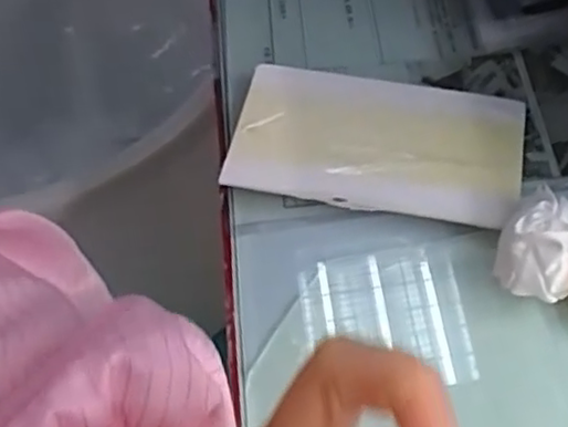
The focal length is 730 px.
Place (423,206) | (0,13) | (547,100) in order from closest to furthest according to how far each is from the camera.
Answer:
(423,206)
(547,100)
(0,13)

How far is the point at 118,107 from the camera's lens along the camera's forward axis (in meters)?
1.086

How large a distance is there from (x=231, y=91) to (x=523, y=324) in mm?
201

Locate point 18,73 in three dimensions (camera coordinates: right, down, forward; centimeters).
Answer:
(-36.8, -19.9, 106.6)

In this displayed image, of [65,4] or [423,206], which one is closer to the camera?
[423,206]

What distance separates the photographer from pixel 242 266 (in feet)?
1.243

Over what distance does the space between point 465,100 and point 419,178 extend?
58mm

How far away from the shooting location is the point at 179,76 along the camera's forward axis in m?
1.036

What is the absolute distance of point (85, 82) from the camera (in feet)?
3.537

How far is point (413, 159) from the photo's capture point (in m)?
0.368

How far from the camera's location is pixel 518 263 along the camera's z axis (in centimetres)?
32.2

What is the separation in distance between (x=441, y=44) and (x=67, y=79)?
76.8cm

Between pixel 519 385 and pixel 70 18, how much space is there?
90.5cm

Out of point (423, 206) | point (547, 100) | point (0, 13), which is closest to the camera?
point (423, 206)

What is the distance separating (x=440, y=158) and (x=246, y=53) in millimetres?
135

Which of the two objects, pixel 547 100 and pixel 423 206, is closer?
pixel 423 206

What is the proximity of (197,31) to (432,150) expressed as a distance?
28.81 inches

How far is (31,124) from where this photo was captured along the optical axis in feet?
3.624

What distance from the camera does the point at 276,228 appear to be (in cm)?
37.6

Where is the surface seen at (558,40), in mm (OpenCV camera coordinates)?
(164, -103, 415)

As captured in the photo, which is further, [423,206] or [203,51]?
[203,51]

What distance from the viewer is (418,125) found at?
0.378m

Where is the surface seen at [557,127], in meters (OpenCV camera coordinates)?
(0.152, -0.047, 0.390)
